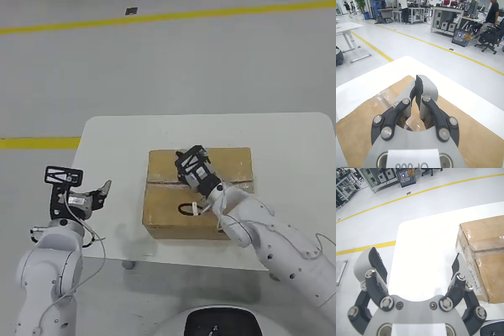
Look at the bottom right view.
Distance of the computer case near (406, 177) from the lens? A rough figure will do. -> 7 feet
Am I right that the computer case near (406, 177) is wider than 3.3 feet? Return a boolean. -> false
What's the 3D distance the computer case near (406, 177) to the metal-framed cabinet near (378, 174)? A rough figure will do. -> 3 feet
